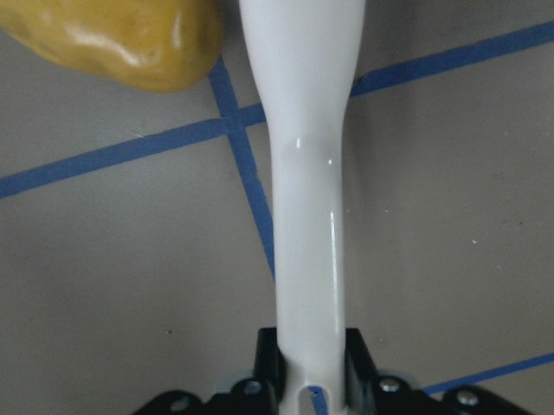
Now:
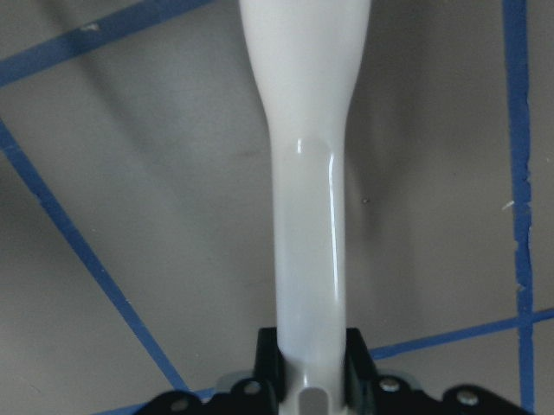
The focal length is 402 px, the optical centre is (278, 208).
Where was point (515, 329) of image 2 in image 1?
out of view
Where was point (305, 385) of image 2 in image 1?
moved
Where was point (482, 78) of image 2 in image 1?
[242, 247]
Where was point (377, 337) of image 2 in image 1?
out of view
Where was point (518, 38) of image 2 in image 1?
[263, 222]
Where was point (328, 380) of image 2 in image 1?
moved
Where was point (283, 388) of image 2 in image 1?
moved
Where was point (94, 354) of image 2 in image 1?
out of view
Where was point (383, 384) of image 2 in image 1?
on the gripper
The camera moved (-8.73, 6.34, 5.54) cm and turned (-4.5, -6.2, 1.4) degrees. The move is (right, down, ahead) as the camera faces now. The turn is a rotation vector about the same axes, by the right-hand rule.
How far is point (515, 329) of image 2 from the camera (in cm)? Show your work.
In image 1: out of view, so can't triangulate
Depth ≈ 26.1 cm
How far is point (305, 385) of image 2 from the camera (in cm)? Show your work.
In image 1: it moved, so can't triangulate
Depth ≈ 13.0 cm
